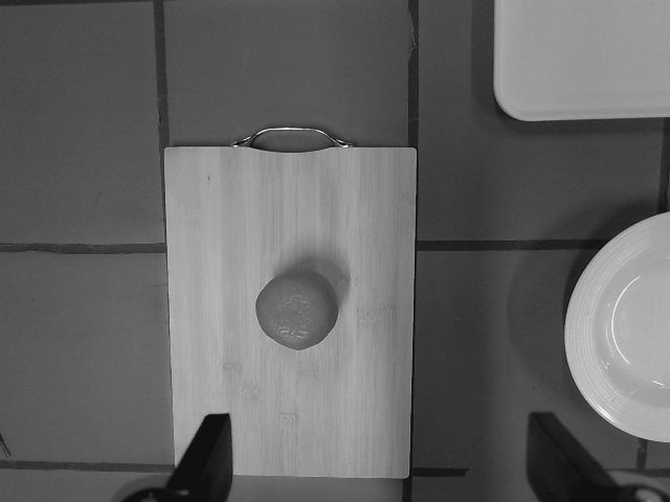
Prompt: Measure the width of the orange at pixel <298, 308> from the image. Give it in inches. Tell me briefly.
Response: Side to side, the width of the orange at pixel <298, 308> is about 2.7 inches.

